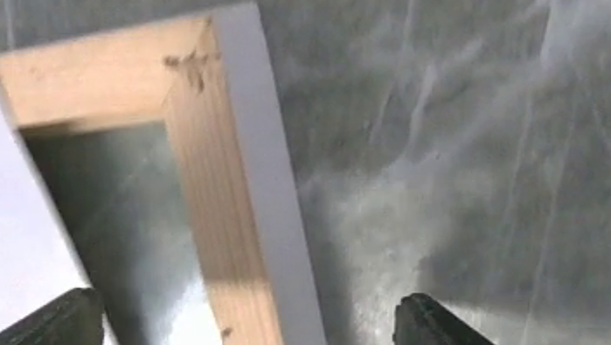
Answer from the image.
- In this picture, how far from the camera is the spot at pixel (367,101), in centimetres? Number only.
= 14.9
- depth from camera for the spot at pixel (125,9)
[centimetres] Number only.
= 16.2
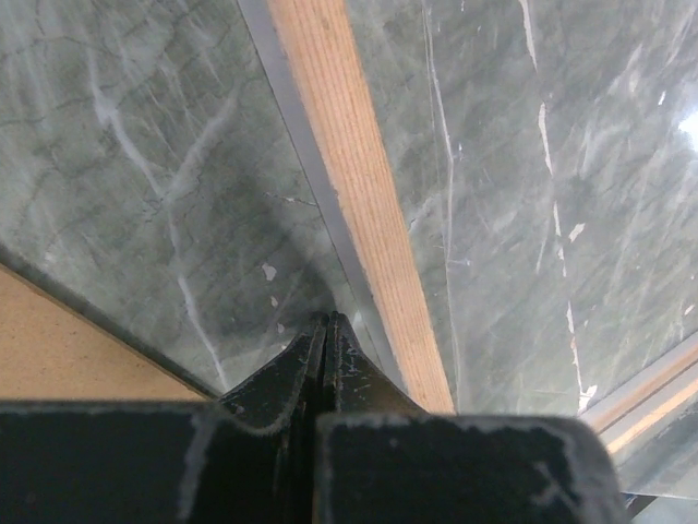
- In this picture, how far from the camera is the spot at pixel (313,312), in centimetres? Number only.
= 14.9
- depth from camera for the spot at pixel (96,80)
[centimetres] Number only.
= 9.5
